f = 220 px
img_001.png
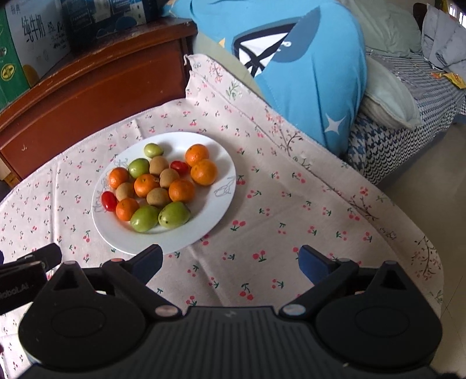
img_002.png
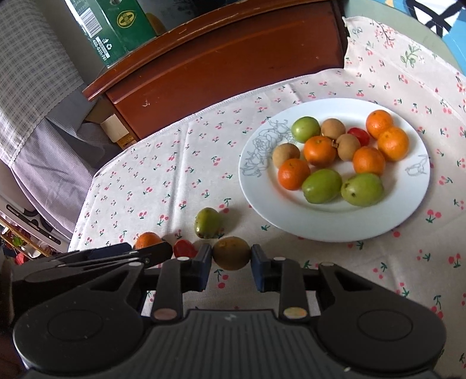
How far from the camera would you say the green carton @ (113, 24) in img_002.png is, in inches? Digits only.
9.3
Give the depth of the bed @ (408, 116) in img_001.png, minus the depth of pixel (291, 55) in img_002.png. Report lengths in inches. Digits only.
-5.4
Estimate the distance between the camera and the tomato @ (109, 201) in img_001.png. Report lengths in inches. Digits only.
9.8
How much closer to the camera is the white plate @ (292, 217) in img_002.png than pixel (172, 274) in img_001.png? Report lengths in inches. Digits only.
1.5
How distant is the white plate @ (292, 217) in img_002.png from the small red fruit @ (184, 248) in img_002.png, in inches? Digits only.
4.0
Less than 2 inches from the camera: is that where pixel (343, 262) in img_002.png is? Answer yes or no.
No.
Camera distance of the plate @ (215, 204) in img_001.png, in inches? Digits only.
9.9
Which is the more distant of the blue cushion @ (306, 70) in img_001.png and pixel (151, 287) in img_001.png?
pixel (151, 287) in img_001.png
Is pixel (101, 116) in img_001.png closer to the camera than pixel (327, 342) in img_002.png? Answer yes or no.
No.
